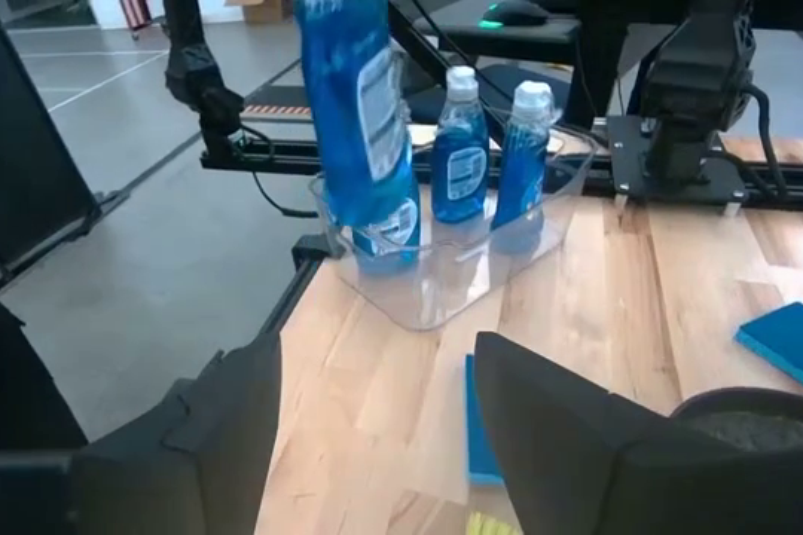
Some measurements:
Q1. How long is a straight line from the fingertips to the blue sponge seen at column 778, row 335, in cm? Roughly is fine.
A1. The fingertips are 43cm from the blue sponge seen at column 778, row 335.

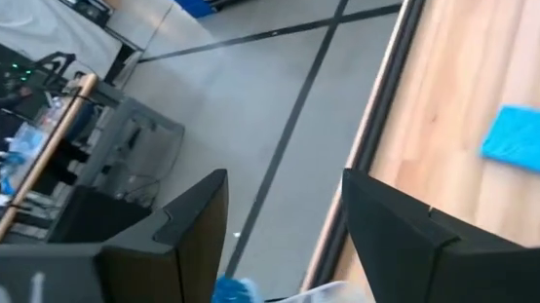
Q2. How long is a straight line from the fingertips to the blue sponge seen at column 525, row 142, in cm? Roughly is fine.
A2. The fingertips are 34cm from the blue sponge seen at column 525, row 142.

